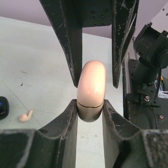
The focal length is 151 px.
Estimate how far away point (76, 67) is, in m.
0.150
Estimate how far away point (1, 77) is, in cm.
37.1
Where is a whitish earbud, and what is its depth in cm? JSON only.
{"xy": [25, 116], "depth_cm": 29.0}
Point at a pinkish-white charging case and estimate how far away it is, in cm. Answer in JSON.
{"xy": [91, 87], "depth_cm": 11.4}
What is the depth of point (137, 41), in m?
0.365
